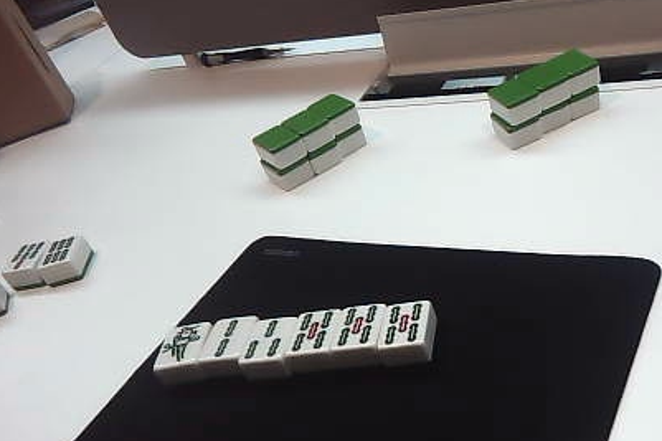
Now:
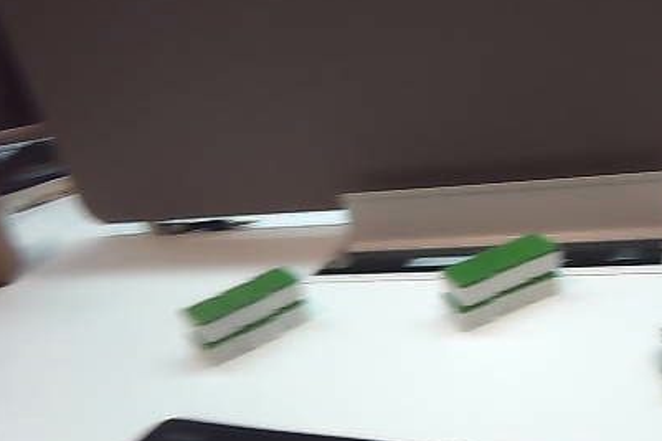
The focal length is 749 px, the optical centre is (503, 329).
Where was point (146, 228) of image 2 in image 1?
[185, 61]
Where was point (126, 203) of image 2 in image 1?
[166, 34]
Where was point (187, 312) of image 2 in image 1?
[256, 141]
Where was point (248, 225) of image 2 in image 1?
[285, 53]
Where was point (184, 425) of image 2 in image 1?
[278, 241]
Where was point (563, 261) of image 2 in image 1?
[601, 77]
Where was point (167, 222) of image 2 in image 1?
[208, 52]
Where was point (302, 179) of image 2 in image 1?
[338, 2]
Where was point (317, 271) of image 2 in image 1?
[362, 97]
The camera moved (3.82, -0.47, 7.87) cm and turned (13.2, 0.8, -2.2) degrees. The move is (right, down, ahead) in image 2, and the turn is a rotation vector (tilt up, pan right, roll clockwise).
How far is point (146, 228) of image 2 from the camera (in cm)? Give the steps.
In image 1: (185, 61)
Lens distortion: small
Without the rotation = (185, 61) rotated by (-13.2, -0.8, 2.2) degrees = (197, 231)
Shift in x = 197 - 146 = 51 px
Pixels from centre = 197 - 503 = -306 px
Depth = (focal length * move right - pixels from centre * move ahead) / shift = (749 * 3.82 - (-306) * 7.87) / 51 = (2861.18 - (-2408.22)) / 51 = 5269.4 / 51 = 103.3 cm
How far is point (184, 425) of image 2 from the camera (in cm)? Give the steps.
In image 1: (278, 241)
Lens distortion: small
Without the rotation = (278, 241) rotated by (-13.2, -0.8, 2.2) degrees = (267, 405)
Shift in x = 267 - 184 = 83 px
Pixels from centre = 267 - 503 = -236 px
Depth = (focal length * move right - pixels from centre * move ahead) / shift = (749 * 3.82 - (-236) * 7.87) / 83 = (2861.18 - (-1857.32)) / 83 = 4718.5 / 83 = 56.8 cm
